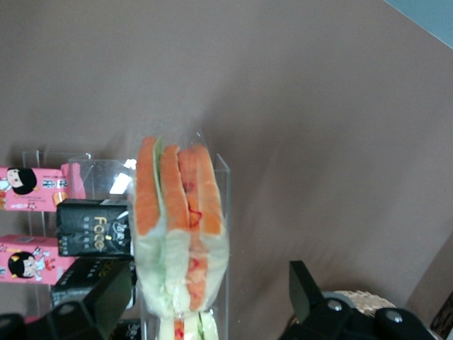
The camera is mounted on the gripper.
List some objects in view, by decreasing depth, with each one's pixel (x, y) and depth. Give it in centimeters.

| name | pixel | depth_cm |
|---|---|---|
| pink tissue pack | [23, 258] | 30.8 |
| pink tissue pack | [31, 189] | 29.8 |
| black tissue pack | [85, 227] | 25.5 |
| packaged sandwich | [180, 239] | 13.8 |

